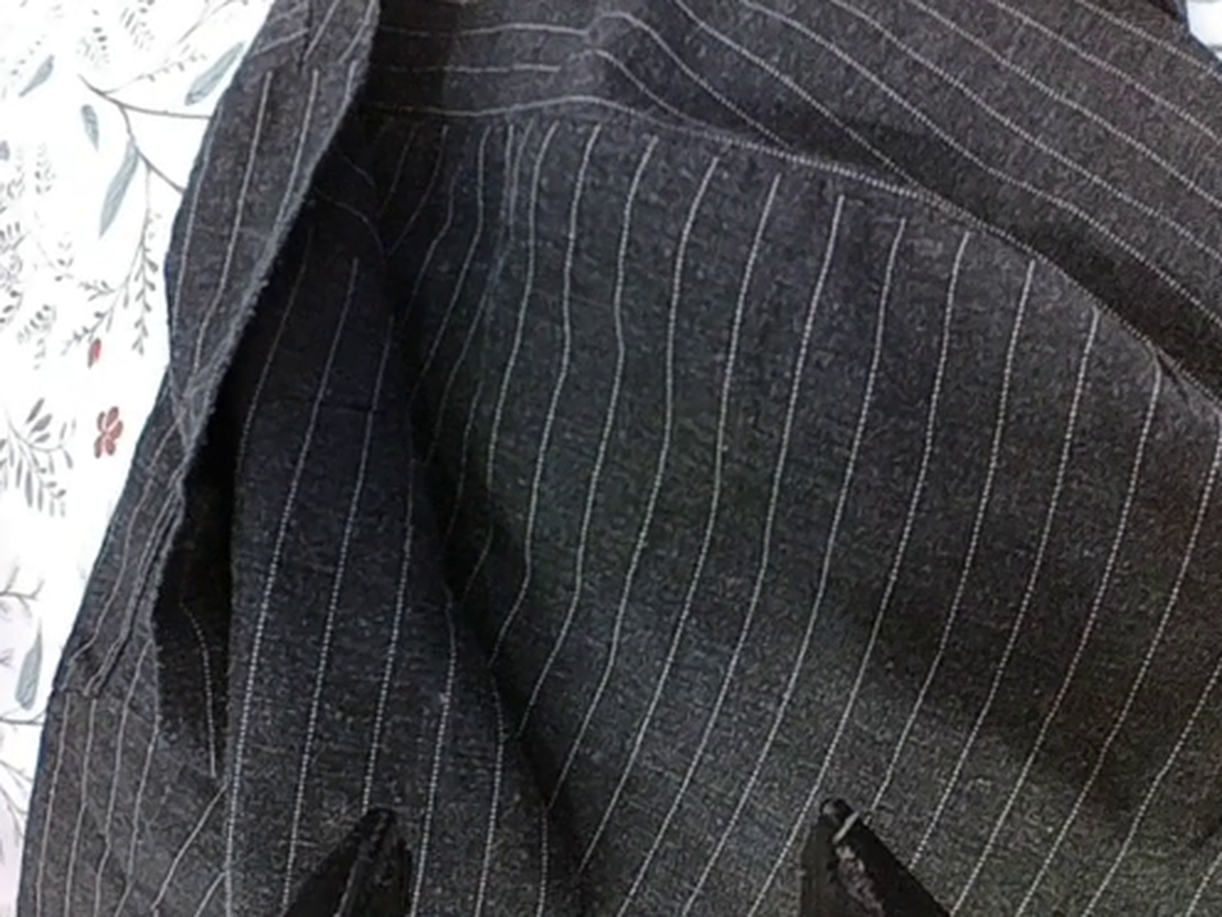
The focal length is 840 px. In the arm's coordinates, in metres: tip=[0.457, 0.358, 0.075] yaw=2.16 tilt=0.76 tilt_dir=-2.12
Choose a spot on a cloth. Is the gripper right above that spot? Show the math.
Cloth: at (732, 393)
Going straight down, the gripper lands at: (721, 759)
Error right in the picture ≈ 0.010 m
Error up in the picture ≈ 0.064 m
Picture right, in the arm's axes = (cos(yaw), sin(yaw)) = (cos(2.16), sin(2.16)) = (-0.556, 0.831)
Picture up, in the arm's axes = (-sin(yaw), cos(yaw)) = (-0.831, -0.556)
Move = error right × picture right + error up × picture up = 0.010 × (-0.556, 0.831) + 0.064 × (-0.831, -0.556) = (-0.059, -0.027) m
New position = tip + move = (0.457, 0.358) + (-0.059, -0.027) = (0.398, 0.331) m
Distance to move = √((-0.059)² + (-0.027)²) = 0.065 m
Lined up (within 0.02 m)? 0.065 ≥ 0.02, so no
